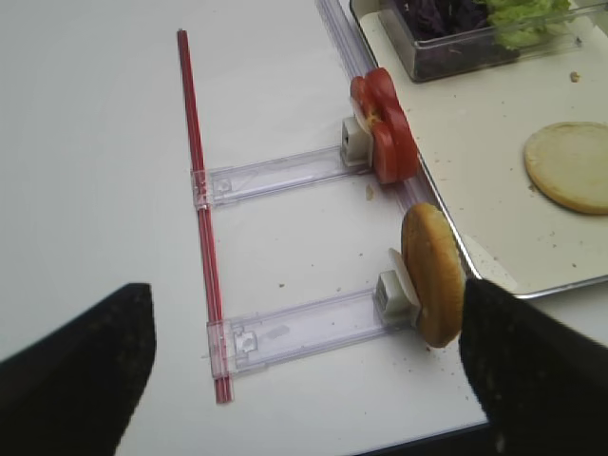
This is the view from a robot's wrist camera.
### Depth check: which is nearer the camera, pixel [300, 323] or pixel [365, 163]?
pixel [300, 323]

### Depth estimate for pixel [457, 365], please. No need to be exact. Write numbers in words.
thirty-one centimetres

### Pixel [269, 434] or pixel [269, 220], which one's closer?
pixel [269, 434]

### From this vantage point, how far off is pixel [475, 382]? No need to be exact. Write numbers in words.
eleven centimetres

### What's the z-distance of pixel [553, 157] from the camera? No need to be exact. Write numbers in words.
thirty-eight centimetres

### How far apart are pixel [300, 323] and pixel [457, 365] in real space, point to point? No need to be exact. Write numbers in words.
eleven centimetres

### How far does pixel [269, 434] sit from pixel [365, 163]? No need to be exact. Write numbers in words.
twenty-two centimetres

